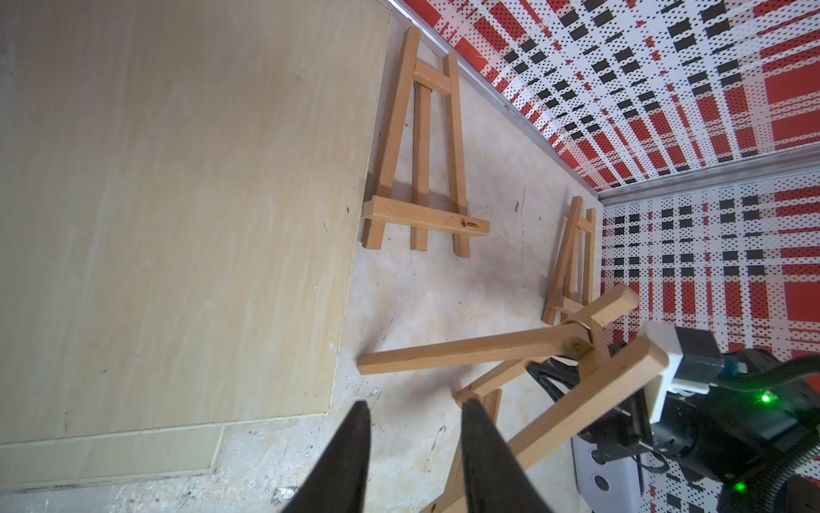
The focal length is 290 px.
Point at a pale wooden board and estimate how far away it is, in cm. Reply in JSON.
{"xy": [175, 453], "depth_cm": 22.6}
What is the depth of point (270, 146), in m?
0.277
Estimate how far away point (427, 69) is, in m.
0.389
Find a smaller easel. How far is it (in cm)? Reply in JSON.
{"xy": [559, 298], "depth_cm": 54.4}
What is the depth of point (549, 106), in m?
0.591
